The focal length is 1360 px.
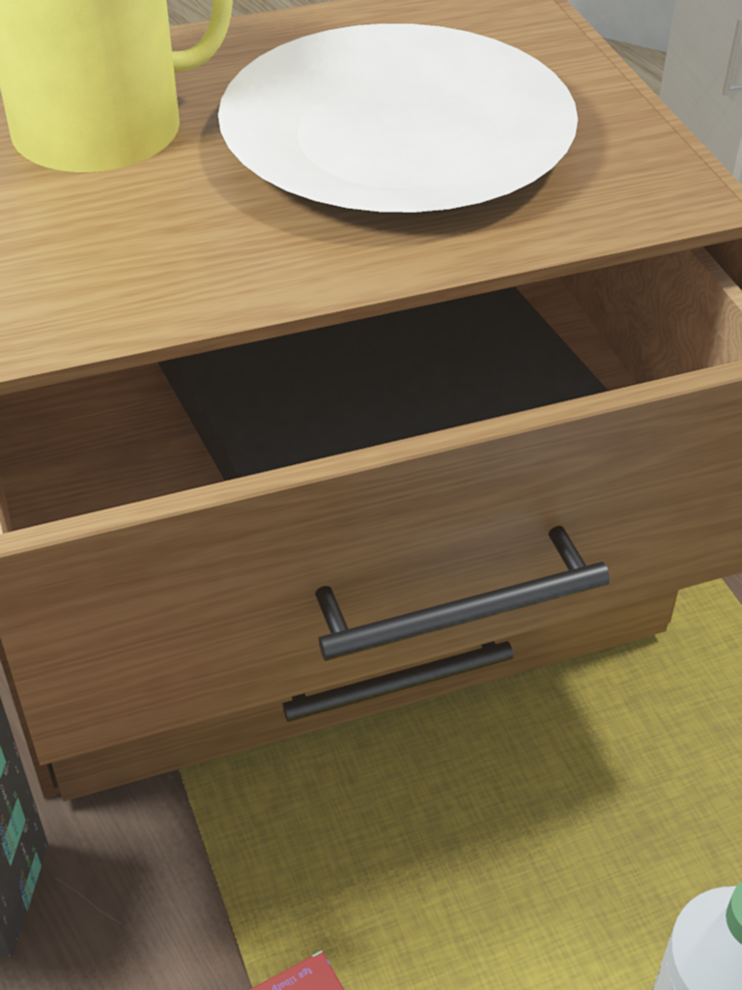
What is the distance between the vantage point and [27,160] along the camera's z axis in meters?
0.696

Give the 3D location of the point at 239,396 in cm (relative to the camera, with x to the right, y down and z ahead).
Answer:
(-7.3, -5.4, 75.0)

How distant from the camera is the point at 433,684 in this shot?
0.823 m

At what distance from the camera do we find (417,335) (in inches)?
31.01

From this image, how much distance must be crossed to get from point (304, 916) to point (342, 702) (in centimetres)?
11.8

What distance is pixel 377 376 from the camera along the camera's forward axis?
2.502 feet

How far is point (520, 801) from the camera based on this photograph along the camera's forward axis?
0.792 metres

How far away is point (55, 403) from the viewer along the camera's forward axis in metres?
0.789

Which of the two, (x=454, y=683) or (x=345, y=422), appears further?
(x=454, y=683)

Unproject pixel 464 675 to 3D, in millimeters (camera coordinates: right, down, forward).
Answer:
(57, 110, 827)

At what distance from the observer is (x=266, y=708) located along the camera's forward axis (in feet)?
2.569

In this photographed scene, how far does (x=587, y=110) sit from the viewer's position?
73.2 centimetres

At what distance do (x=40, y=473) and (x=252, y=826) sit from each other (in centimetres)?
23.4

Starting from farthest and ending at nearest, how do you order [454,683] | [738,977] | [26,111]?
1. [454,683]
2. [26,111]
3. [738,977]

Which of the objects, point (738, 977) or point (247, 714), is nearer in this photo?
point (738, 977)

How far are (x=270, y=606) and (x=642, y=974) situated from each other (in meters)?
0.305

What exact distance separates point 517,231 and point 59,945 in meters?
0.446

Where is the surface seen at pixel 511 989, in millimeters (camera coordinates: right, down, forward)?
(74, 259, 714)

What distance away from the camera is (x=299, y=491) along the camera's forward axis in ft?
1.809

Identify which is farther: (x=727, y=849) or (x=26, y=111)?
(x=727, y=849)

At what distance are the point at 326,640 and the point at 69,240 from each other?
23.3cm

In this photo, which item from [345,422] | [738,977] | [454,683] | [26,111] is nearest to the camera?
[738,977]

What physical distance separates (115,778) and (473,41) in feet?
1.516
